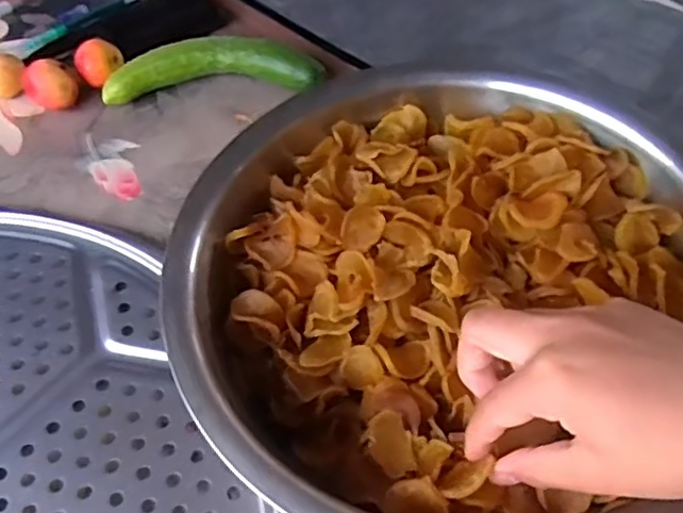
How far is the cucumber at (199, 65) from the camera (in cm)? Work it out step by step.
Endpoints: (101, 89), (326, 71)
Actual size ≈ 19.4 cm
Size in the image = sqrt((326 - 101)^2 + (89 - 71)^2) = 226 px
Focal length ≈ 650 px
Distance = focal length * actual size / size in the image = 650 * 19.4 / 226 = 55.8 cm
